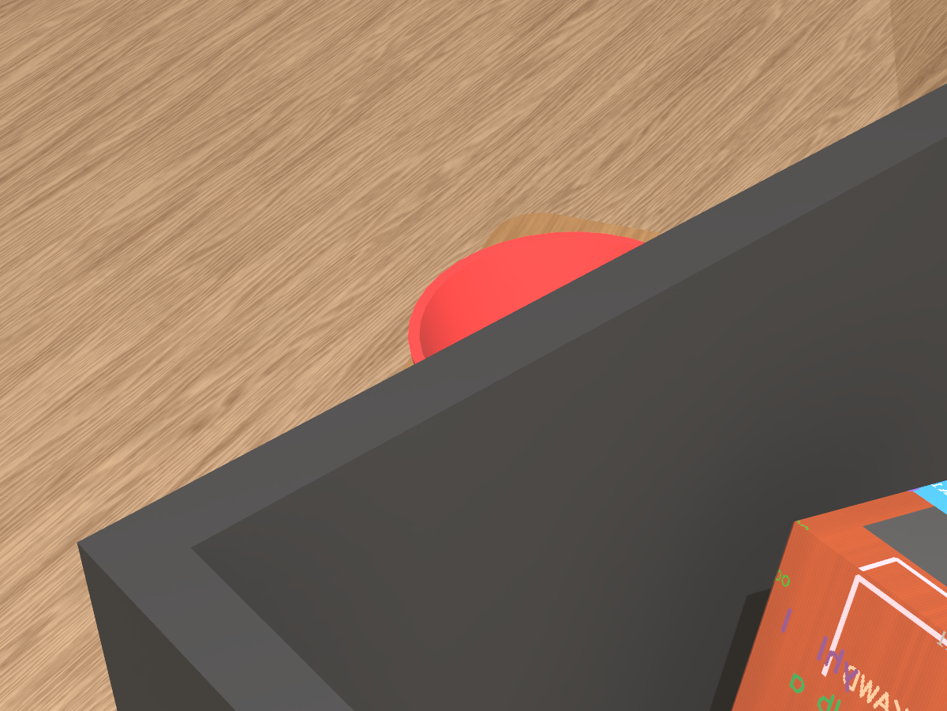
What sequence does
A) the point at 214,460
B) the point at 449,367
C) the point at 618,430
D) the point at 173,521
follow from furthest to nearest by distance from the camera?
1. the point at 214,460
2. the point at 618,430
3. the point at 449,367
4. the point at 173,521

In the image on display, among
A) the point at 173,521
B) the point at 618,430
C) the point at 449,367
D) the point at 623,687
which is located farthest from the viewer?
the point at 623,687

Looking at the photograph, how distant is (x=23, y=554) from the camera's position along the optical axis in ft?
6.000

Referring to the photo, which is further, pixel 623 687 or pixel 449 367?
pixel 623 687

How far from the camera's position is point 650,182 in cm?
220.0

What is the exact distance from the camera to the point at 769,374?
369 millimetres

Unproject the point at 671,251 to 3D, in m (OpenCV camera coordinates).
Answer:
(0.032, -0.017, 0.348)

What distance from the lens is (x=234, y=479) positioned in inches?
12.26

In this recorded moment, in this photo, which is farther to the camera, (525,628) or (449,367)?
(525,628)

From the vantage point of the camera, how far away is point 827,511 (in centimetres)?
40.3

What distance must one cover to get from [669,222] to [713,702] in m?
1.752

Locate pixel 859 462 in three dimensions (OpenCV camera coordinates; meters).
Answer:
(0.071, 0.020, 0.402)

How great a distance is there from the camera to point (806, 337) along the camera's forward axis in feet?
1.218

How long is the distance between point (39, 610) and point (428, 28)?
3.116 feet

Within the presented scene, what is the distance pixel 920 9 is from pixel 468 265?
6.390 ft

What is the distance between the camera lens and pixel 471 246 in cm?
213.4

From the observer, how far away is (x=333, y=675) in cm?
33.4

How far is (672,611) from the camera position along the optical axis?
0.386 meters

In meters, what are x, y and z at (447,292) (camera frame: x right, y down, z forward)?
(-0.007, -0.017, 0.583)

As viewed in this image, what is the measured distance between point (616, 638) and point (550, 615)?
21mm

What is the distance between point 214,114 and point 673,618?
2.009 meters

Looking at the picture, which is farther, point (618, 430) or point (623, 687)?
point (623, 687)

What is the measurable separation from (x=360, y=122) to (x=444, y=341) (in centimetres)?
175.5
